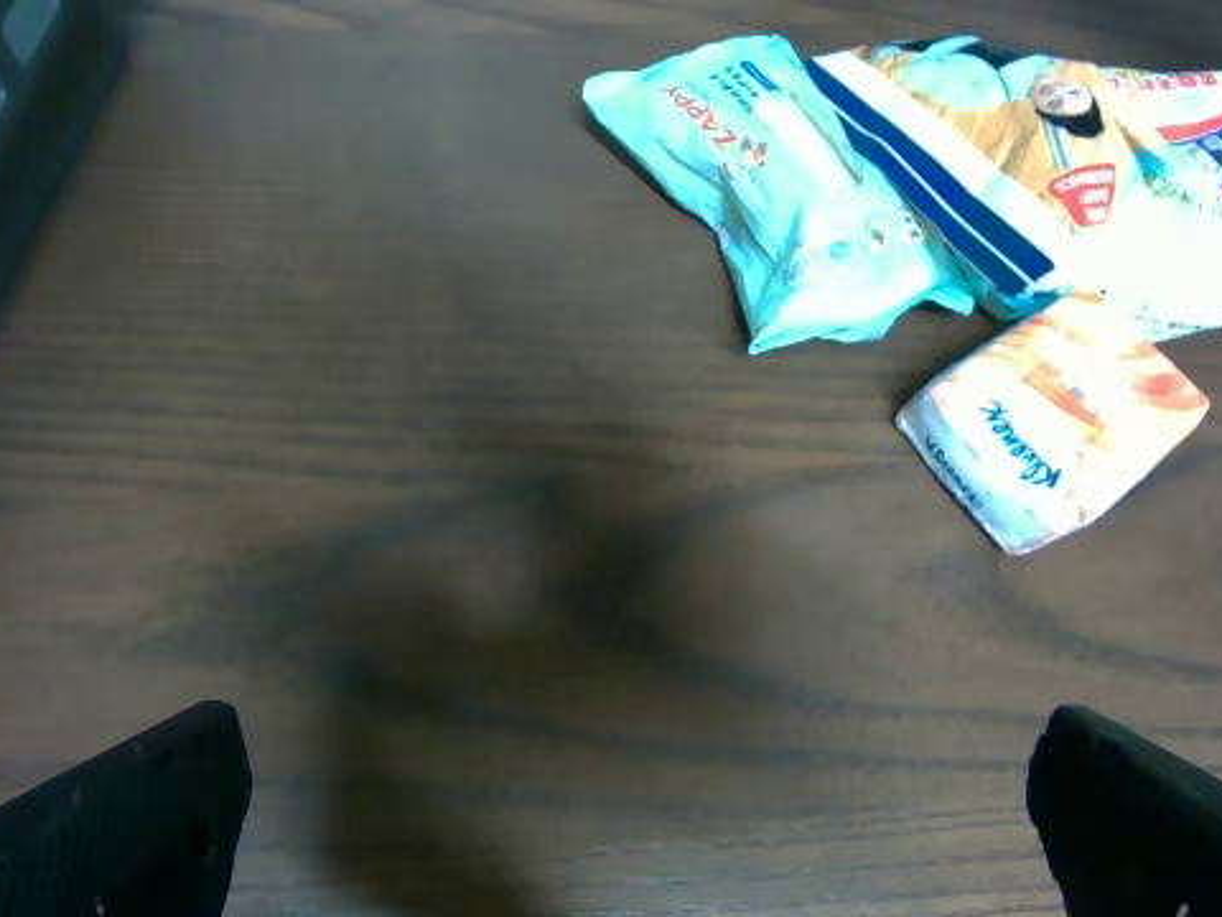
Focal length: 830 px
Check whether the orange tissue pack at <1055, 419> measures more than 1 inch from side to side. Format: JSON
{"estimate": true}
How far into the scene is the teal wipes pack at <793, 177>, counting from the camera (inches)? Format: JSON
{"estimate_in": 10.0}
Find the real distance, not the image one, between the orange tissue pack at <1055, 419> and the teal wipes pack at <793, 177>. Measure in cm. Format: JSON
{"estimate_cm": 10.6}
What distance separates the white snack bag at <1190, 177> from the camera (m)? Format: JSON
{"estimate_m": 0.263}
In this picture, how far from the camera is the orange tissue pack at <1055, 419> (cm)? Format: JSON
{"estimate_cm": 23.5}
